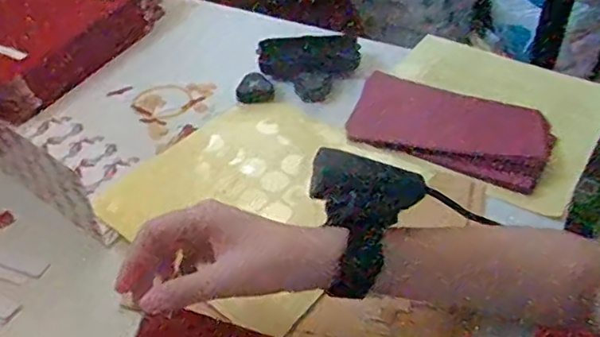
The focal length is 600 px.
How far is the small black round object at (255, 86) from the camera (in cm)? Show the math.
Endpoints: (235, 89), (274, 89)
True size ≈ 4.2 cm
Size in the image = 274 − 235 = 39 px
Distance = focal length × true size ÷ size in the image = 600 × 4.2 ÷ 39 = 64.6 cm
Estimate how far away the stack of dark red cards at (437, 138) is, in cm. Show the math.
Endpoints: (359, 97), (549, 157)
True size ≈ 19.5 cm
Size in the image = √((549 − 359)² + (157 − 97)²) = 199 px
Distance = focal length × true size ÷ size in the image = 600 × 19.5 ÷ 199 = 58.8 cm
